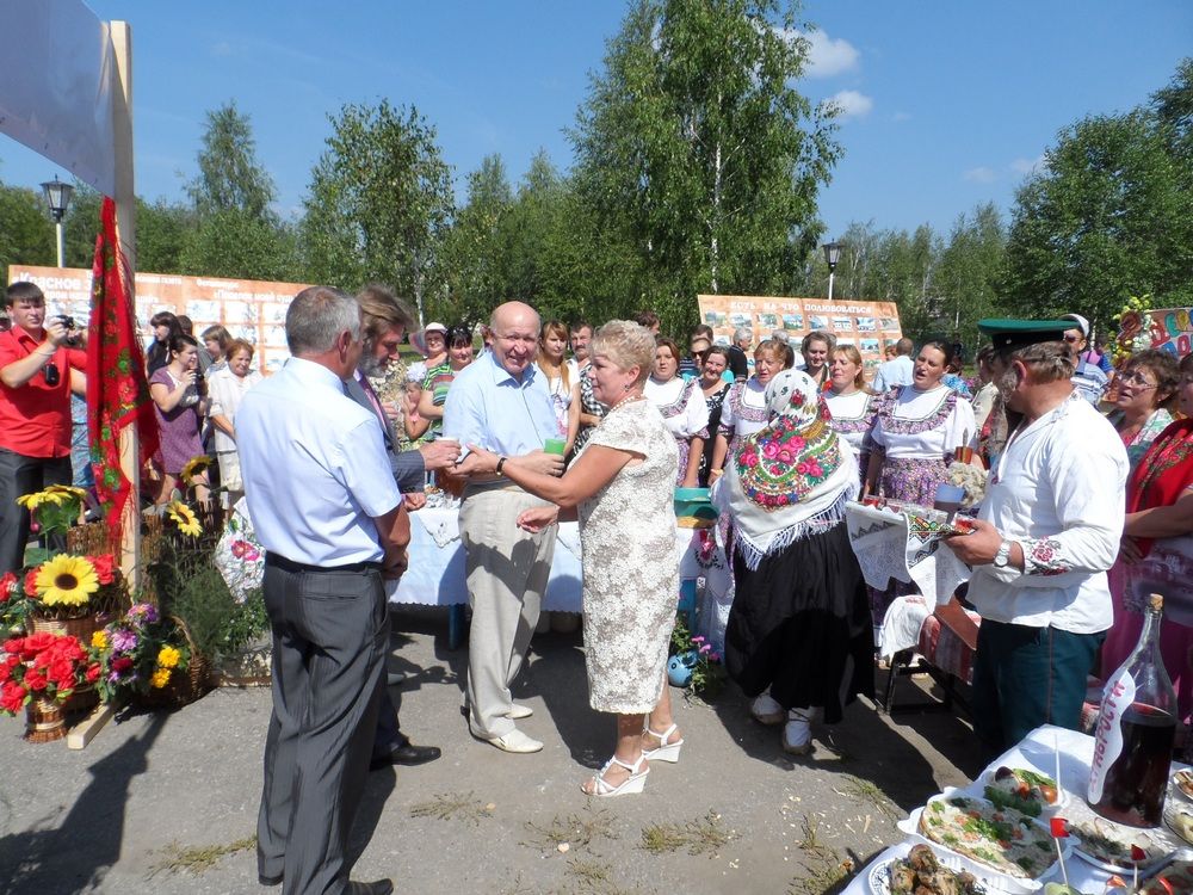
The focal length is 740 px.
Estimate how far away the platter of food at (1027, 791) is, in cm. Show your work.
Edge pixels: (987, 780), (1060, 804)
Actual size ≈ 17.2 cm
Apparent size = √((1060 - 987)² + (804 - 780)²) = 77 px
Distance = focal length × actual size / apparent size = 740 × 17.2 / 77 = 165.3 cm
